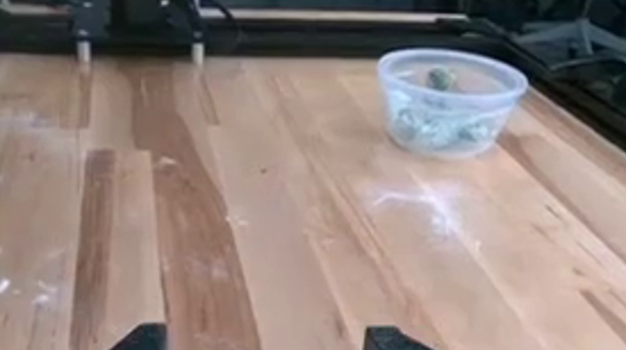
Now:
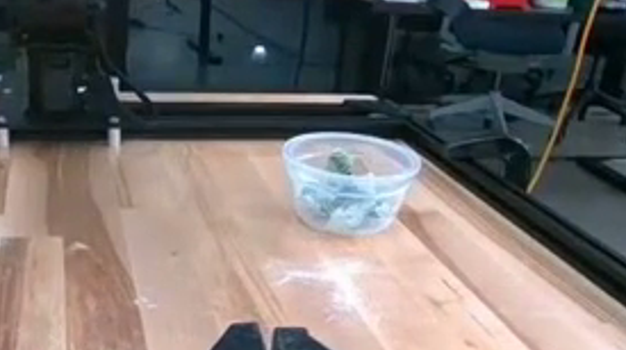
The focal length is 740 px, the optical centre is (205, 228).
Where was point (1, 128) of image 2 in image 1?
[82, 41]
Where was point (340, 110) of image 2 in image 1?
[432, 29]
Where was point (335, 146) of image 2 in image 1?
[433, 64]
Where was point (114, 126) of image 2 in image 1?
[198, 41]
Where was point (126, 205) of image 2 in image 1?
[212, 122]
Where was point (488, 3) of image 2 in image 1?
out of view
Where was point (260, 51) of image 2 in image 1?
out of view
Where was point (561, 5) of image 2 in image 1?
out of view
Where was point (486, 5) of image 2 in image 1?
out of view
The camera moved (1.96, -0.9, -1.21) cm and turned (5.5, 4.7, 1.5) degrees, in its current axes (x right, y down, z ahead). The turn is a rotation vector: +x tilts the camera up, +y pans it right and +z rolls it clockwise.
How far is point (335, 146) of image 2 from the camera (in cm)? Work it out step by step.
Same point in image 1: (433, 64)
Lens distortion: small
With the camera's turn undone = (433, 64) rotated by (-5.5, -4.7, -1.5) degrees = (362, 135)
Disparity in x = 362 - 335 = 27 px
Pixels from centre = 362 - 205 = 157 px
Depth = (focal length × move right - pixels from centre × move ahead) / disparity = (740 × 1.96 - 157 × (-1.21)) / 27 = (1450.4 - (-189.97)) / 27 = 1640.37 / 27 = 60.8 cm
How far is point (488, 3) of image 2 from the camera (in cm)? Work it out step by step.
Same point in image 1: out of view, so can't triangulate
Estimated depth ≈ 256.2 cm
